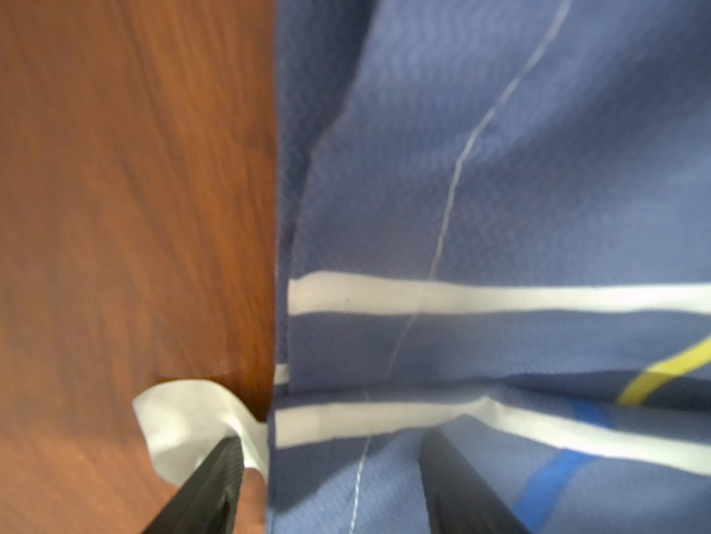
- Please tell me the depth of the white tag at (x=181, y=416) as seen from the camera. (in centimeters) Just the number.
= 8.5
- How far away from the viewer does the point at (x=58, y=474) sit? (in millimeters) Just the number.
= 93
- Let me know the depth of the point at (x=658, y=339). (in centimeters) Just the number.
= 8.6
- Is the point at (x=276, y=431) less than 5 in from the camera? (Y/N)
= Y
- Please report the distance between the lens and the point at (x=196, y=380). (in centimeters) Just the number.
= 8.0
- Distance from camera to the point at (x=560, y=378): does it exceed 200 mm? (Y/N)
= N
